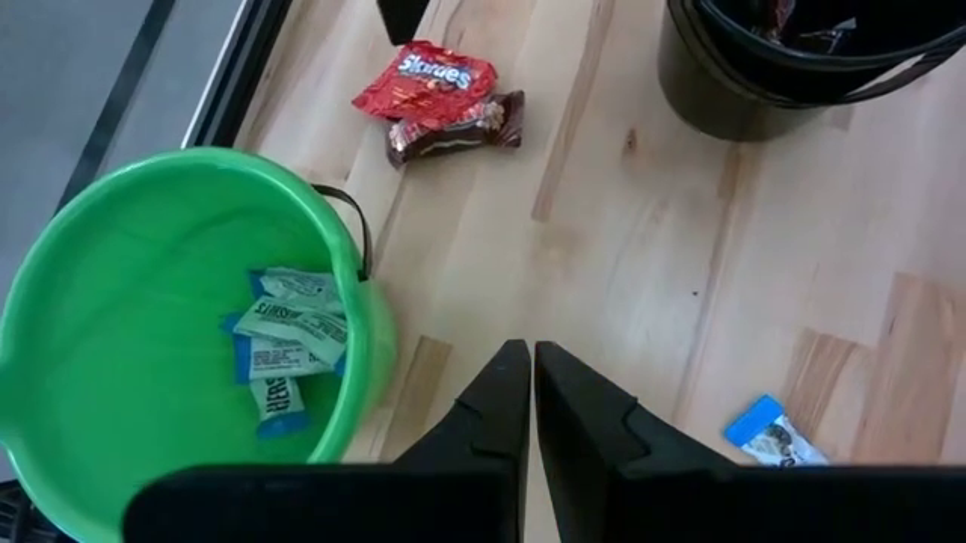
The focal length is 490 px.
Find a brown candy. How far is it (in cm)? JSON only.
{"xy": [488, 125], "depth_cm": 31.6}
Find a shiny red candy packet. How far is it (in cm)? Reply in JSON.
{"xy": [433, 82], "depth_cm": 33.0}
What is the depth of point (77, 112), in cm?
142.3
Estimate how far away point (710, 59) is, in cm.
22.7
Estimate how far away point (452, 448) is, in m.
0.06
